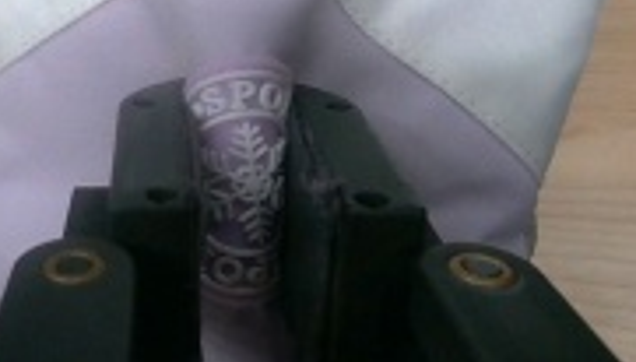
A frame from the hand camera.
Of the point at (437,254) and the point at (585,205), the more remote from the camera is the point at (585,205).
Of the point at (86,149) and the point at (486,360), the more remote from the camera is the point at (86,149).
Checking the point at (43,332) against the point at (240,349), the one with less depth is the point at (43,332).
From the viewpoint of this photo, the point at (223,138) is 3.7 inches away.
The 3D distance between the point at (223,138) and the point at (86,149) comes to 1.0 inches.
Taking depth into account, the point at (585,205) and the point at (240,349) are 7.0 inches apart.
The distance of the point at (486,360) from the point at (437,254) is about 0.6 inches.
